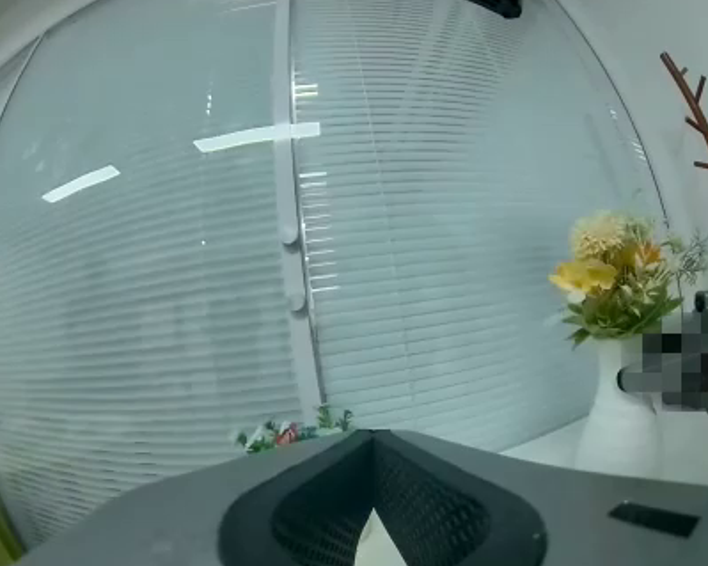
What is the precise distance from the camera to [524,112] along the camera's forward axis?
0.517 m

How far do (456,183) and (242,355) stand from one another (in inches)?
19.10

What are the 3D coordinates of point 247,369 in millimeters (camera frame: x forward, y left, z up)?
(397, 170, -137)

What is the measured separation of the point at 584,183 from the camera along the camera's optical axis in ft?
1.674

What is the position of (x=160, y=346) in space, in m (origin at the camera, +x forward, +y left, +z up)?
(0.384, 0.322, -0.102)

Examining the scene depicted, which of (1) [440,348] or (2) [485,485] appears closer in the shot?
(2) [485,485]

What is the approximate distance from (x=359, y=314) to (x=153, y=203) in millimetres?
415

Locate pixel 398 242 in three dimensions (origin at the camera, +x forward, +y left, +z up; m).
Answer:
(0.447, -0.075, 0.070)

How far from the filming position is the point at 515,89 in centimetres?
52.6

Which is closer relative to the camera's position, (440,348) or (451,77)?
(440,348)

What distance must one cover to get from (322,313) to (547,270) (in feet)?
1.478

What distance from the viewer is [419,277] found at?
443 millimetres

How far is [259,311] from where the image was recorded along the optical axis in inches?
16.17

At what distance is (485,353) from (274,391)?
0.367m

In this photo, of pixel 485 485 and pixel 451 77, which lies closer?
pixel 485 485

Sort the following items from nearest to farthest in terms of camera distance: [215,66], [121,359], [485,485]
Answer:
[485,485] → [121,359] → [215,66]

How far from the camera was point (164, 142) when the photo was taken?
42.5 centimetres

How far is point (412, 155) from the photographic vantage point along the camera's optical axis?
0.472m

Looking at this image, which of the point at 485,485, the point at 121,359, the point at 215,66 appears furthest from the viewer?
the point at 215,66

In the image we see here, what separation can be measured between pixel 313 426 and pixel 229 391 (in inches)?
5.74

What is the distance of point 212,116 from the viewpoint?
441 millimetres

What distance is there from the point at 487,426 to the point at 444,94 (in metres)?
0.679

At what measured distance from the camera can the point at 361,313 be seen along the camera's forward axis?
1.401 feet
